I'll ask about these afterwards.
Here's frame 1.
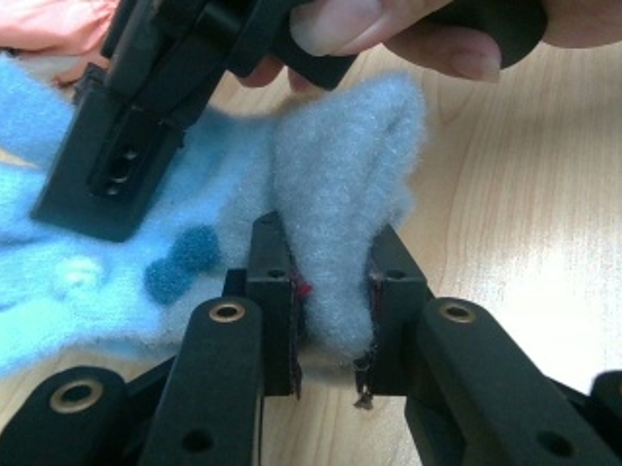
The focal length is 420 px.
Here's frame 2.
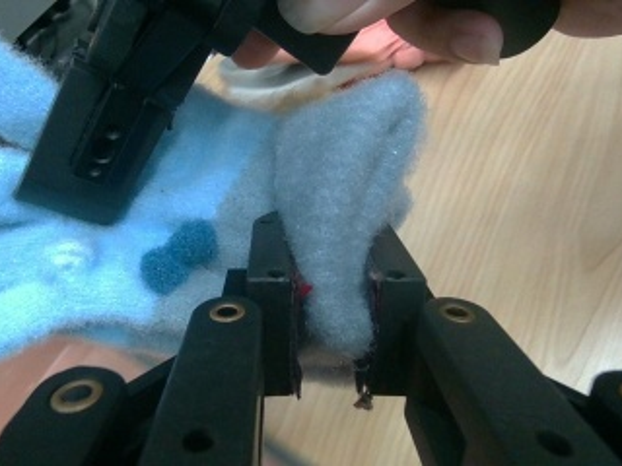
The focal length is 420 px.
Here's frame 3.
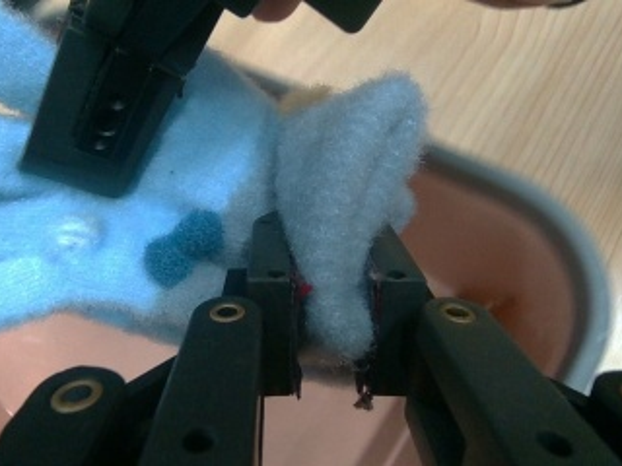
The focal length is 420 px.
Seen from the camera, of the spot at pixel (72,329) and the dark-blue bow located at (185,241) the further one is the spot at pixel (72,329).
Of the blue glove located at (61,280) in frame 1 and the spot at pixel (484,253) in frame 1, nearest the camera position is the blue glove located at (61,280) in frame 1.
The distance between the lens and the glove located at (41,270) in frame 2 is ten centimetres.
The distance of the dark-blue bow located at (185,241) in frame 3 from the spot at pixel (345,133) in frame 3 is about four centimetres.
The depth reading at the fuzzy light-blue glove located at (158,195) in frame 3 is eleven centimetres.
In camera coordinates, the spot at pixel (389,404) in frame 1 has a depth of thirteen centimetres.
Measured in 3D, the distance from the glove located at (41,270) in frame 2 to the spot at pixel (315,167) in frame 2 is eight centimetres.
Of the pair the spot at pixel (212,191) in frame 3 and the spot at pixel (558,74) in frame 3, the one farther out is the spot at pixel (558,74) in frame 3.
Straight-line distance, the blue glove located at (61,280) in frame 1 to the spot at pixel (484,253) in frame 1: fourteen centimetres.
